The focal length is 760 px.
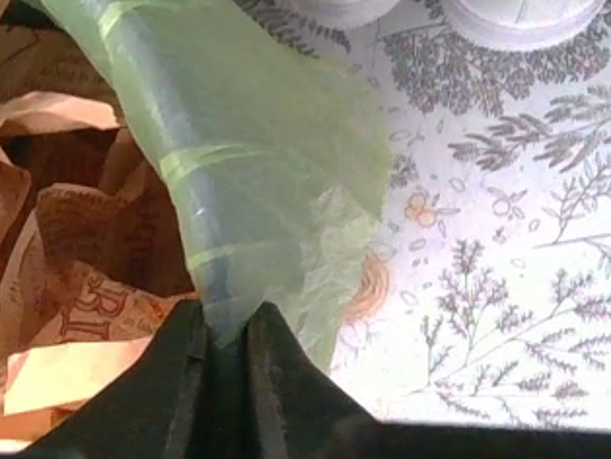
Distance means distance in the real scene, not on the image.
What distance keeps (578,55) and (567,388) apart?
0.166m

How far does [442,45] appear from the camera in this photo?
1.333 feet

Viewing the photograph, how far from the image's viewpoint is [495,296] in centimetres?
39.4

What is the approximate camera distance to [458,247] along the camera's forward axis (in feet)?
1.305

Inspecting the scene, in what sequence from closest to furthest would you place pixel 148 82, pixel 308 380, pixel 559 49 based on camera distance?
pixel 308 380 → pixel 148 82 → pixel 559 49

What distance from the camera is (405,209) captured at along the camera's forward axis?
0.403 m

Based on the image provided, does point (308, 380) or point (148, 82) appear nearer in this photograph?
point (308, 380)

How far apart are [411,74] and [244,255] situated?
304 millimetres

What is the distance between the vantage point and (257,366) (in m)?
0.105

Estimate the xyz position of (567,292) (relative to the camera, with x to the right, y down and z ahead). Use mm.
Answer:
(128, 31, 388)

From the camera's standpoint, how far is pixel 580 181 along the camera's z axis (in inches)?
15.37

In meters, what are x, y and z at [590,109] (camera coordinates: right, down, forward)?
(0.141, -0.060, 0.392)

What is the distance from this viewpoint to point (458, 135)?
40.2 centimetres

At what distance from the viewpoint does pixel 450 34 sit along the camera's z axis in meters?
0.406

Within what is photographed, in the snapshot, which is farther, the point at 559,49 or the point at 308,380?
the point at 559,49

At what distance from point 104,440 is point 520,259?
1.113ft

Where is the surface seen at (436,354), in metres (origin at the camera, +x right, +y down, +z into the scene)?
(0.066, 0.064, 0.396)

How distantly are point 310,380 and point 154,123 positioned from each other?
4.9cm

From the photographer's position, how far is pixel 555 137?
1.293 feet

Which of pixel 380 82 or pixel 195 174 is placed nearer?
pixel 195 174

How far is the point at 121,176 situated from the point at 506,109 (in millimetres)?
269

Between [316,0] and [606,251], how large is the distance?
0.615 ft

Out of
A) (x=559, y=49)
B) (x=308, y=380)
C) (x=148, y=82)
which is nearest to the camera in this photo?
(x=308, y=380)
